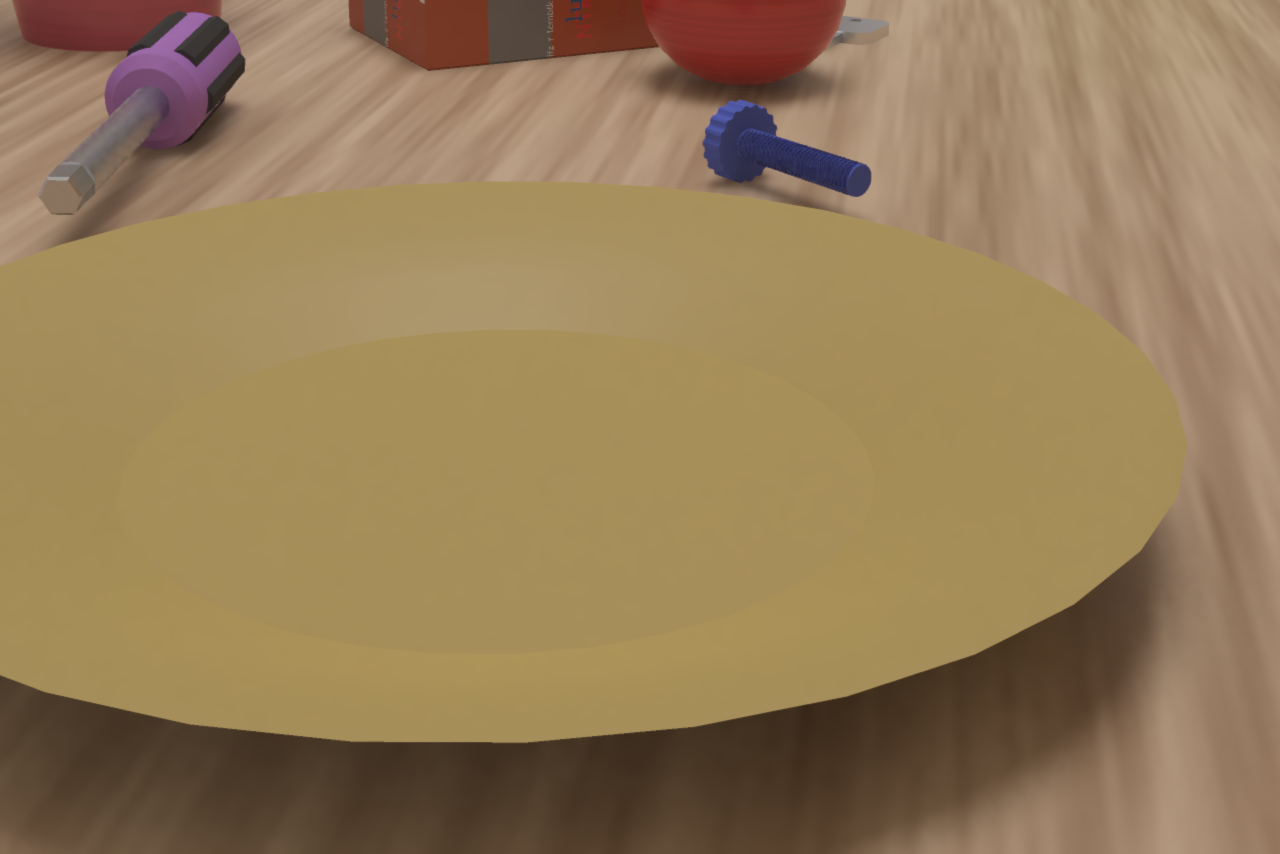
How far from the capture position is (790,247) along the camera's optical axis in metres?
0.355

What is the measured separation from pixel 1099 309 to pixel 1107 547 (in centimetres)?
14.6

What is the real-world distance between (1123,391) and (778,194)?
171 millimetres

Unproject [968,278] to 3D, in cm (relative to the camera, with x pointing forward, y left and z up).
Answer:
(33.2, -5.9, 2.7)

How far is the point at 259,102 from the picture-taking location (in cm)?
51.7

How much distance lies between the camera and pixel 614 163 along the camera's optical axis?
465mm

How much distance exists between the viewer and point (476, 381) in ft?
1.057

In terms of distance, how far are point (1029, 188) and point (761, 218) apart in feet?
0.369

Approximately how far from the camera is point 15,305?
31.7 cm

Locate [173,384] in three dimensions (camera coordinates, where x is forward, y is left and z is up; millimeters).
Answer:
(315, 80, 7)

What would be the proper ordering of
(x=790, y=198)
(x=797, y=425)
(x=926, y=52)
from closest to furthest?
1. (x=797, y=425)
2. (x=790, y=198)
3. (x=926, y=52)

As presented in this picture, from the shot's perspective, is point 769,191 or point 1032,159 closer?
point 769,191

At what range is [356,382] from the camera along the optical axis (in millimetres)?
321

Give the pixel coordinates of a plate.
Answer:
(546,460)

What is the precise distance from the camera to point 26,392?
0.297 m

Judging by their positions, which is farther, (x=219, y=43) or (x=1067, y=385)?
(x=219, y=43)

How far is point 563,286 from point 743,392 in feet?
0.172

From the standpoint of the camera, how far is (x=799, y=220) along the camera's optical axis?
36.1 centimetres
